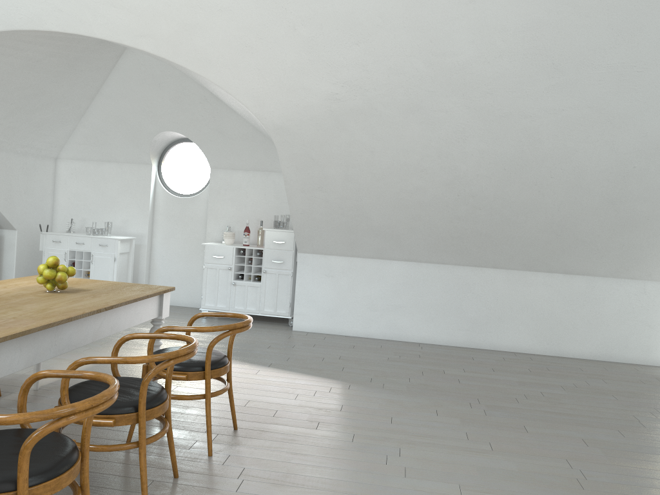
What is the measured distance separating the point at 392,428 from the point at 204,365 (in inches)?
53.1

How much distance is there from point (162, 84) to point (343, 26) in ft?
10.6

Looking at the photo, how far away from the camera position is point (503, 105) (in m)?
4.46

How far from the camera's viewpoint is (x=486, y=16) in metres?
3.86

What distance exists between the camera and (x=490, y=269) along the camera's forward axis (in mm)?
6354

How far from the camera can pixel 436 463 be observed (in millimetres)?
3256

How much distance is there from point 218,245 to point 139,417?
4.58 meters

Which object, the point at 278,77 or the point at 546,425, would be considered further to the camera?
the point at 278,77

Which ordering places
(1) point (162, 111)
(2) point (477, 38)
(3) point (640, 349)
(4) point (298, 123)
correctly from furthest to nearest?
1. (1) point (162, 111)
2. (3) point (640, 349)
3. (4) point (298, 123)
4. (2) point (477, 38)

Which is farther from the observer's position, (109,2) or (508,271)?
(508,271)

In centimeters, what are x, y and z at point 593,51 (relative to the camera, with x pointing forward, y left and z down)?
(396, -183, -124)

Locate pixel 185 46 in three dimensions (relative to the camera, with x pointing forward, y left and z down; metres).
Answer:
(4.41, 1.12, -1.42)

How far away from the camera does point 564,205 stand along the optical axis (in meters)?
5.32

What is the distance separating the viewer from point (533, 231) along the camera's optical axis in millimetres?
5711

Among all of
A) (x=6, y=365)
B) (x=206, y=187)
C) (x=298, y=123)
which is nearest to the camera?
(x=6, y=365)

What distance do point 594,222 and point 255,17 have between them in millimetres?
3657

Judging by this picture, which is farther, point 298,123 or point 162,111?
point 162,111

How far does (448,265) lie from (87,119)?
478 centimetres

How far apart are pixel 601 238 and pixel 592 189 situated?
2.59 feet

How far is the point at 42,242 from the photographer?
7206 millimetres

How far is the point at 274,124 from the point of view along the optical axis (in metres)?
4.97

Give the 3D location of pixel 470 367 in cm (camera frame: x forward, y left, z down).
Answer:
(550, -135, 132)

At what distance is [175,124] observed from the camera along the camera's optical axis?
23.0 ft
